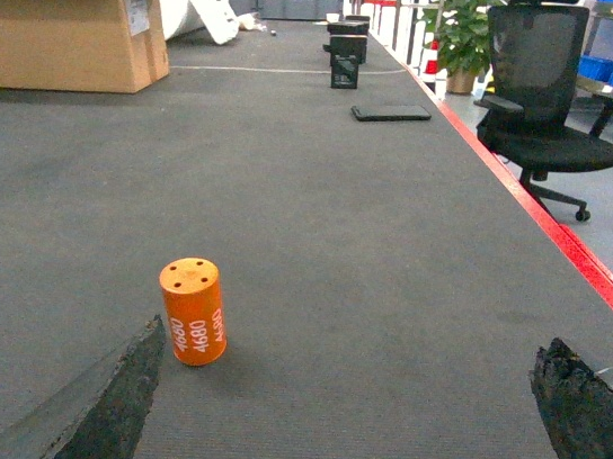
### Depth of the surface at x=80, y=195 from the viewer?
64.5 centimeters

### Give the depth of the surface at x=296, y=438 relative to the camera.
31.9 centimeters

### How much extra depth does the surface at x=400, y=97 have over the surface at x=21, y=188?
49.8 centimeters

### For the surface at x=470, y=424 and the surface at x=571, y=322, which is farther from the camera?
the surface at x=571, y=322

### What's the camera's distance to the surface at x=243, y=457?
30.6 centimeters

